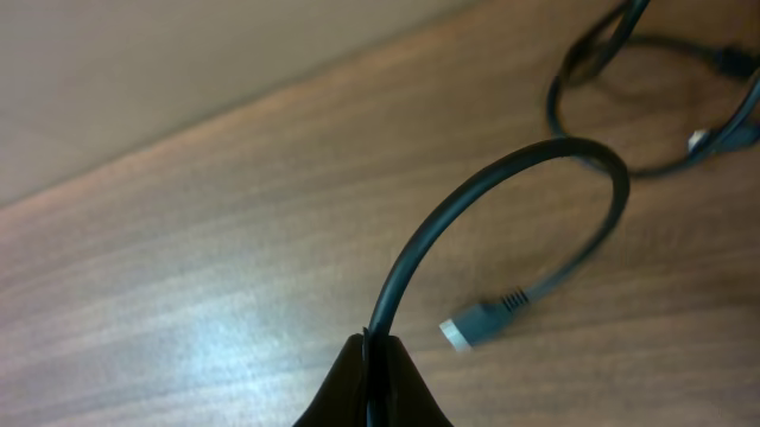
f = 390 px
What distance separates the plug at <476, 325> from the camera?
242 mm
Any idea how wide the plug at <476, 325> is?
21 mm
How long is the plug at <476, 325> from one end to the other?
55 mm
